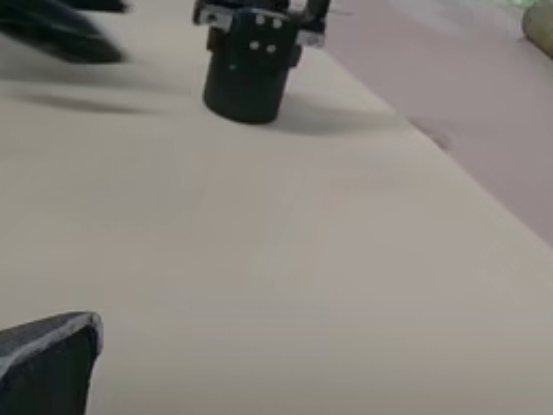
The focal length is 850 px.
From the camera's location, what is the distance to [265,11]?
1.496 feet

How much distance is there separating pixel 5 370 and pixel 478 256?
0.355 meters

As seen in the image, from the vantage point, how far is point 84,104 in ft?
1.497

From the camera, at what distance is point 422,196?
454 millimetres

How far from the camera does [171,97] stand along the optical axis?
1.601 feet

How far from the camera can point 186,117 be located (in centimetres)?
47.1

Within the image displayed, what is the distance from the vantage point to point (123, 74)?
0.503 m

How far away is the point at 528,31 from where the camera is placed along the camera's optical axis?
80.7 cm

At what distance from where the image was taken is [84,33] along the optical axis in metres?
0.471

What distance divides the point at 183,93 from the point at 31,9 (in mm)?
95

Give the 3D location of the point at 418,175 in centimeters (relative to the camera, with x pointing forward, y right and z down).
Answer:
(47.8, 8.1, -1.8)

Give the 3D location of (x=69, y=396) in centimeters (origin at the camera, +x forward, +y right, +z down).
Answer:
(9.3, -2.3, 2.1)

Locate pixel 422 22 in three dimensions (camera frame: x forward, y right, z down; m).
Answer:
(0.818, 0.143, -0.179)

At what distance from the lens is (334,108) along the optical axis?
0.539 meters
